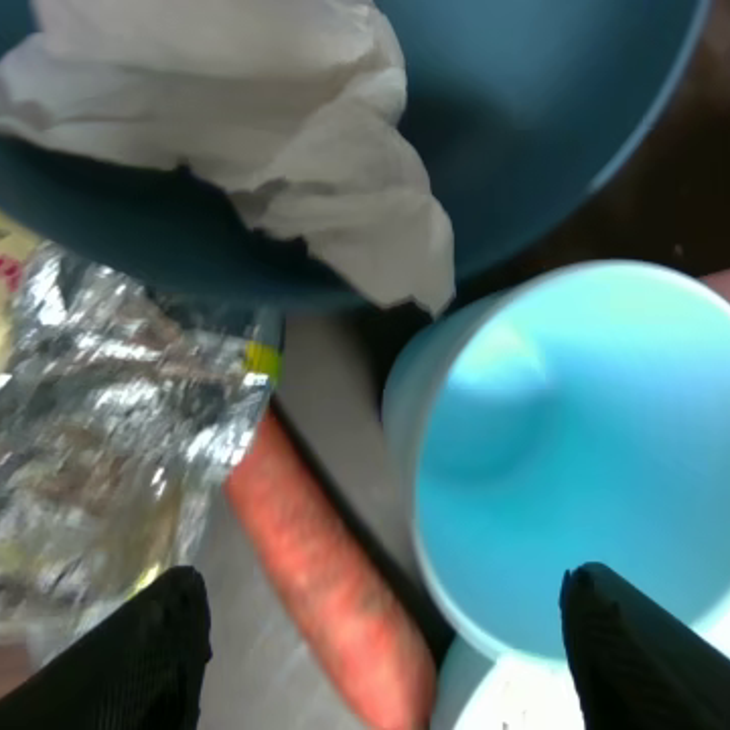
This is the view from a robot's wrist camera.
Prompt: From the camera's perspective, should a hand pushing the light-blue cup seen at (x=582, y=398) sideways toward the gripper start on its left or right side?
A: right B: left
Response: A

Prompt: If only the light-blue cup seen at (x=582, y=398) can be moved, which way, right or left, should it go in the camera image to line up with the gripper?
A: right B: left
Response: B

